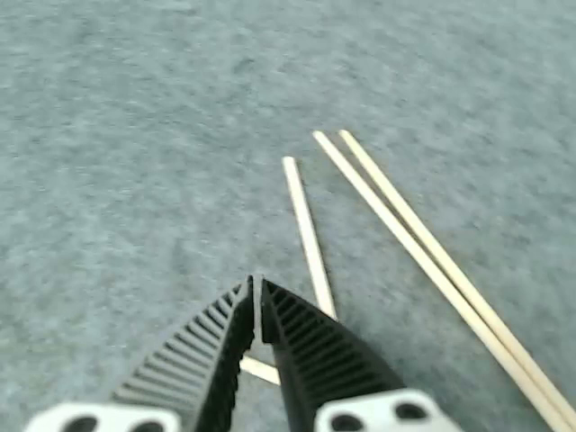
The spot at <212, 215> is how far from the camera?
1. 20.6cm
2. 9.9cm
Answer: 1
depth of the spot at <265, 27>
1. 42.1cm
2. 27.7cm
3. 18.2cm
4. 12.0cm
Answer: 2
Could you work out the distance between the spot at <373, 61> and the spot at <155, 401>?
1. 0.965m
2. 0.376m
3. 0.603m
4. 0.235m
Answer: 4
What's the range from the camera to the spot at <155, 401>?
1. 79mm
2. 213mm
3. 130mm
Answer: 1
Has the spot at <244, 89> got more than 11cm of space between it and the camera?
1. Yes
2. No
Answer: 1
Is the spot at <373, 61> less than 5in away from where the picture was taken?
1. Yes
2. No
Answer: 2
